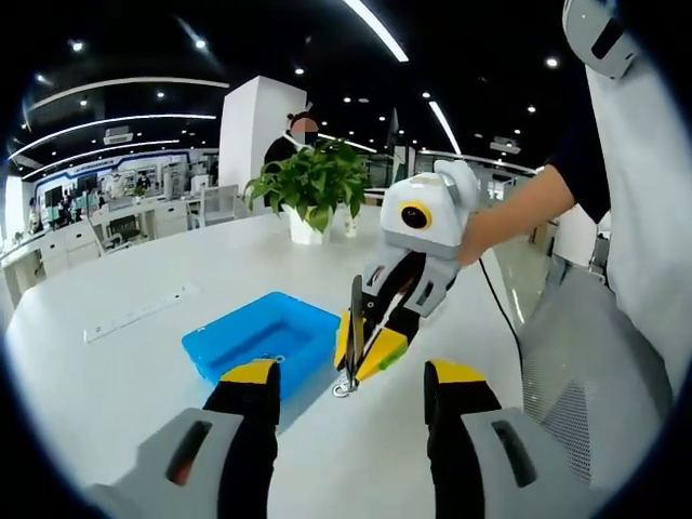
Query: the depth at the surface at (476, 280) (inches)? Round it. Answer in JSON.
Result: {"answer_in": 21}
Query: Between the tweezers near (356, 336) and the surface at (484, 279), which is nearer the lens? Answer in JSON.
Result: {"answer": "tweezers near (356, 336)"}
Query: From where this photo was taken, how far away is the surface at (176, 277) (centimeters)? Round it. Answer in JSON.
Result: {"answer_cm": 43}
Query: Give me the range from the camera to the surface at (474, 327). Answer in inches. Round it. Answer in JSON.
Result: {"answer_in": 14}
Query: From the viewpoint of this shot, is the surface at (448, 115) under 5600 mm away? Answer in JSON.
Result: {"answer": true}
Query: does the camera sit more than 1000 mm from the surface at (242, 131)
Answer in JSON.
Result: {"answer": true}
